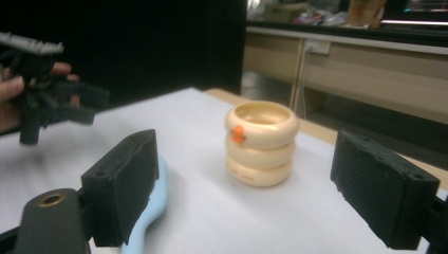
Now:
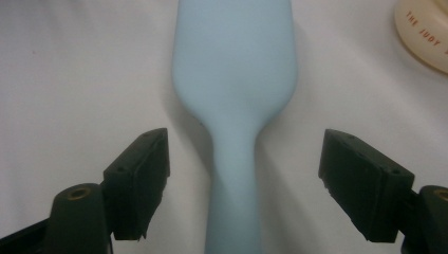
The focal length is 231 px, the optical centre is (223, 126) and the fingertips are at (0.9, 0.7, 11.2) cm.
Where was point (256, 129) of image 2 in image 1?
[146, 223]
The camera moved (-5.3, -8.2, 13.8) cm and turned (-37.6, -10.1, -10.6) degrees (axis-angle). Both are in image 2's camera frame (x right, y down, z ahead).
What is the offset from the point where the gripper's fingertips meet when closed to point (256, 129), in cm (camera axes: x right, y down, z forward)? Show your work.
Same point in image 1: (146, 223)
Lens distortion: small
Without the rotation = (146, 223) rotated by (37.6, 10.1, 10.6) degrees = (191, 54)
Parallax in y = 54 - 129 = -75 px
Pixels from centre = 54 - 126 = -72 px
Depth = (focal length × move down - pixels from centre × move ahead) / parallax = (231 × (-8.2) - (-72) × 13.8) / (-75) = (-1894.2 - (-993.6)) / (-75) = -900.6 / (-75) = 12.0 cm
Right of the camera = (x - centre x) × depth / focal length = (256 - 223) × 12.0 / 231 = 1.7 cm
Down from the camera = (y - centre y) × depth / focal length = (129 - 126) × 12.0 / 231 = 0.2 cm
From the fingertips = (right, down, depth) - fingertips = (1.7, 0.2, 12.0) - (0.9, 0.7, 11.2) = (0.8, -0.5, 0.8) cm
Between the fingers? maybe
